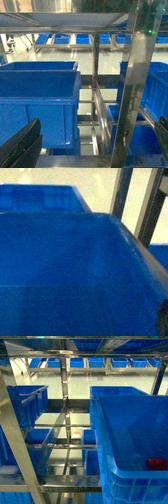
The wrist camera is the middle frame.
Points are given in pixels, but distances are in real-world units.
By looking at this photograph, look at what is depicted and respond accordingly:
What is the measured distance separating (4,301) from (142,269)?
11.42 inches

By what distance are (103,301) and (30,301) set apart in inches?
5.59

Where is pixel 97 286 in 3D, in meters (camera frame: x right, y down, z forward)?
(0.026, 0.072, 0.550)

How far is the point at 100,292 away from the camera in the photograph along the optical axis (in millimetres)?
537

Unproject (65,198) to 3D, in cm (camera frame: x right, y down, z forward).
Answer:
(-6.7, -18.2, 90.0)

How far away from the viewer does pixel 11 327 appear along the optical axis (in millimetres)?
444

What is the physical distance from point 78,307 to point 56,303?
0.04m

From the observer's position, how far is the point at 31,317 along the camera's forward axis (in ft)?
1.54

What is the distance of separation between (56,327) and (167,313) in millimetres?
380

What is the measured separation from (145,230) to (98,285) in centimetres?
43.6

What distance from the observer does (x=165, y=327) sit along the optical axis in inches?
3.83

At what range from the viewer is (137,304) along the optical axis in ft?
1.12

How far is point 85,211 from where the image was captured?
0.65 m

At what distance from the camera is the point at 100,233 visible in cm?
50.1

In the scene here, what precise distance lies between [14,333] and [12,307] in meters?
0.07

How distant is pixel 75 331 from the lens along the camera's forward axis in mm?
452

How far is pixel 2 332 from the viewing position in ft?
1.42

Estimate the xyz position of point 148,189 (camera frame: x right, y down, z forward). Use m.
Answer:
(0.205, -0.203, 0.886)
